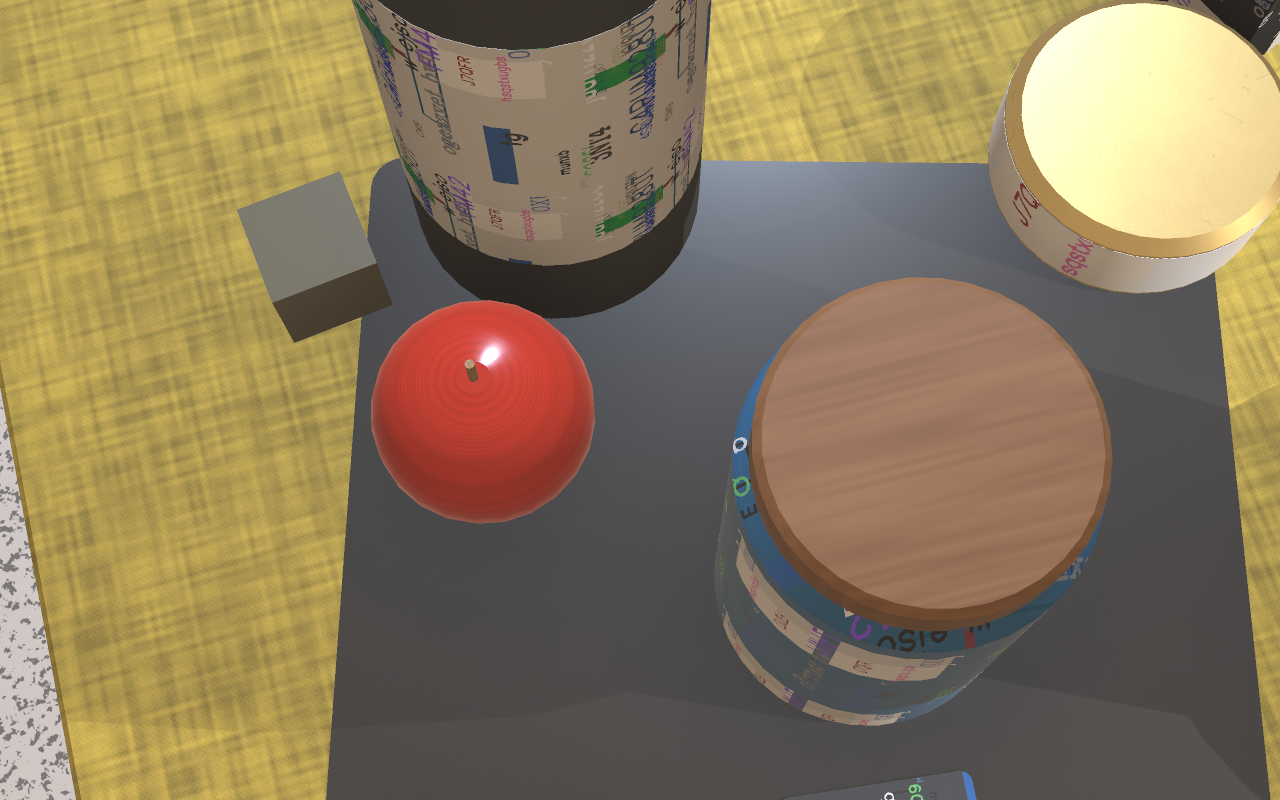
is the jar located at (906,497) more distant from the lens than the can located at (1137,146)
No
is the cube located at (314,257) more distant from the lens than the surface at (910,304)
Yes
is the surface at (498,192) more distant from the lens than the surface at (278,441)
No
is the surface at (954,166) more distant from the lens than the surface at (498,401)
Yes
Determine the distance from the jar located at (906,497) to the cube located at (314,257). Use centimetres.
Approximately 20.7 centimetres
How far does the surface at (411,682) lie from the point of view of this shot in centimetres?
Approximately 47.2 centimetres
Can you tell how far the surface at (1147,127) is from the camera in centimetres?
Approximately 48.8 centimetres
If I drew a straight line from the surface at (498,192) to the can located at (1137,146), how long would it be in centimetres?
Approximately 19.0 centimetres
